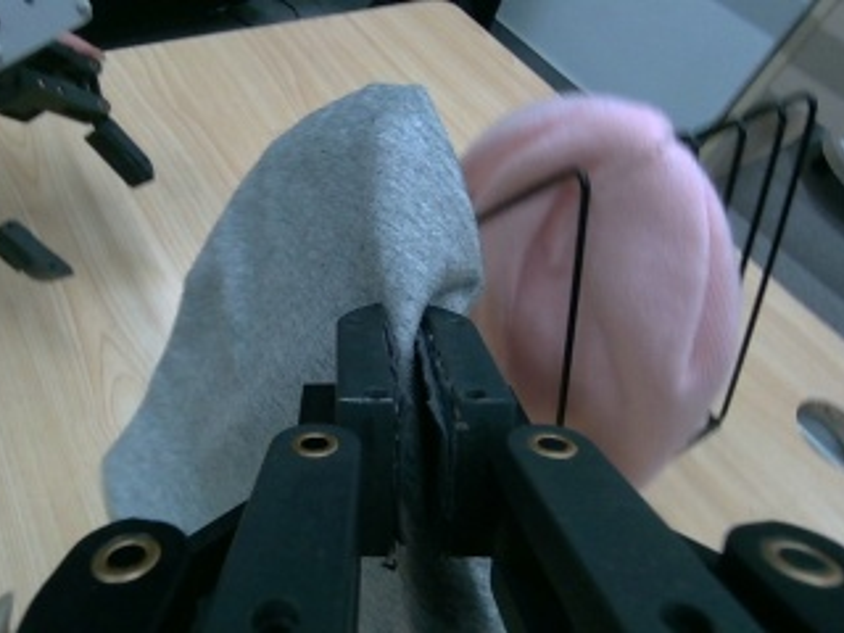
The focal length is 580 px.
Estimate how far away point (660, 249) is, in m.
0.20
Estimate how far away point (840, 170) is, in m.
1.50
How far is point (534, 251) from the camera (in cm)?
23.8
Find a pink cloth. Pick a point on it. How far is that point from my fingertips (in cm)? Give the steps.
Where the fingertips would meet: pixel (397, 349), depth ≈ 11.2 cm
Pink cloth: pixel (639, 249), depth ≈ 20.0 cm
Ahead = object depth − fingertip depth = 20.0 − 11.2 = 8.8 cm
Right of the fingertips ≈ 9.2 cm
Down from the fingertips ≈ -3.0 cm
Distance = √(ahead² + right² + down²) = √(8.8² + 9.2² + (-3.0)²) = 13.1 cm
